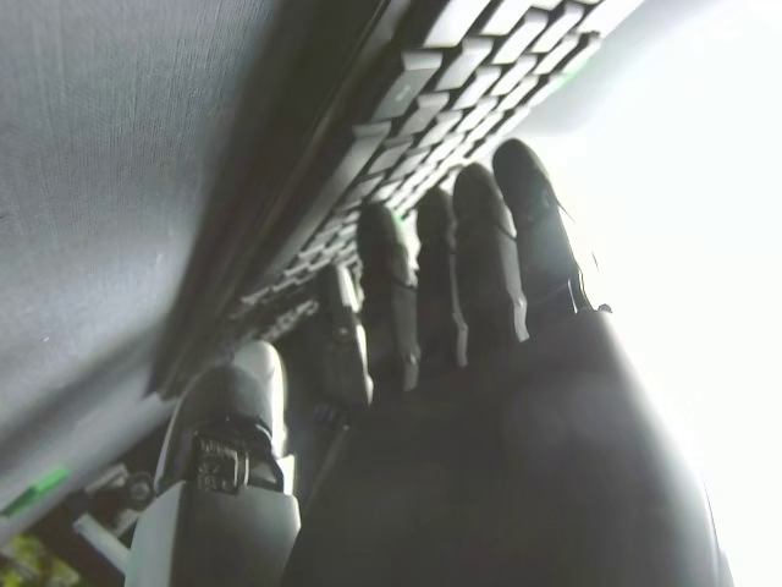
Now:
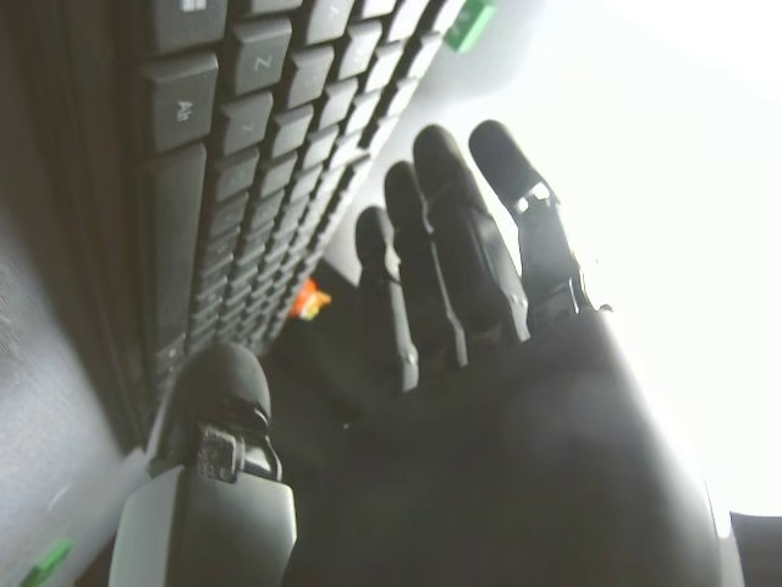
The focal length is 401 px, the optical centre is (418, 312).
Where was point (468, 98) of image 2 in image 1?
[536, 135]
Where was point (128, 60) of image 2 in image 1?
[395, 46]
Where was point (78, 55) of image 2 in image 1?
[372, 34]
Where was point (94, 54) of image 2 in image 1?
[380, 35]
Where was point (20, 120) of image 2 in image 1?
[282, 69]
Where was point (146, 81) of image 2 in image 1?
[399, 65]
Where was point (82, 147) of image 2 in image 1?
[326, 103]
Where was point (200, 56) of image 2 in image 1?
[433, 55]
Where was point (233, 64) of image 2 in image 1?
[447, 66]
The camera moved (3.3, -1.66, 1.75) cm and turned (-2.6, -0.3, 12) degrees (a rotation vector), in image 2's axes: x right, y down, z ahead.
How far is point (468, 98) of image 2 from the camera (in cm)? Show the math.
Same point in image 1: (536, 135)
Lens distortion: small
Corrected for the turn = (536, 135) rotated by (2.6, 0.3, -12) degrees = (499, 91)
Disparity in x = 499 - 468 = 31 px
Pixels from centre = 499 - 418 = 81 px
Depth = (focal length × move right - pixels from centre × move ahead) / disparity = (401 × 3.3 - 81 × 1.75) / 31 = (1323.3 - 141.75) / 31 = 1181.55 / 31 = 38.1 cm
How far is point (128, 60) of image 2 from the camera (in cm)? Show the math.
Same point in image 1: (395, 46)
Lens distortion: small
Corrected for the turn = (395, 46) rotated by (2.6, 0.3, -12) degrees = (338, 30)
Disparity in x = 338 - 128 = 210 px
Pixels from centre = 338 - 418 = -80 px
Depth = (focal length × move right - pixels from centre × move ahead) / disparity = (401 × 3.3 - (-80) × 1.75) / 210 = (1323.3 - (-140)) / 210 = 1463.3 / 210 = 7.0 cm
